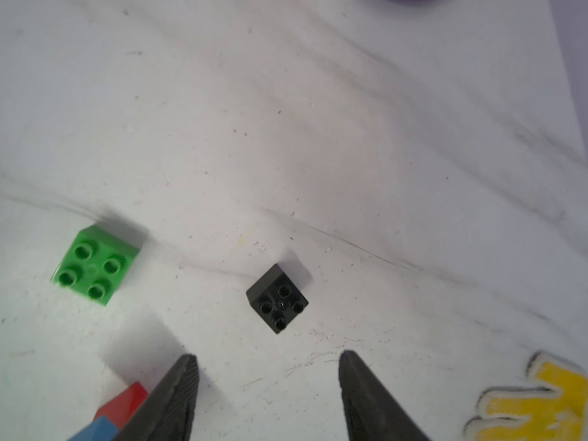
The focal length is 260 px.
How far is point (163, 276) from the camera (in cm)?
17.6
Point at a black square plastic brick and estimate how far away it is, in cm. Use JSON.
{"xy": [276, 300], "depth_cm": 18.0}
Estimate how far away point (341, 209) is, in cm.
20.2
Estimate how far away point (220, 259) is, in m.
0.184
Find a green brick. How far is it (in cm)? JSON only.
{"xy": [95, 264], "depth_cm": 14.6}
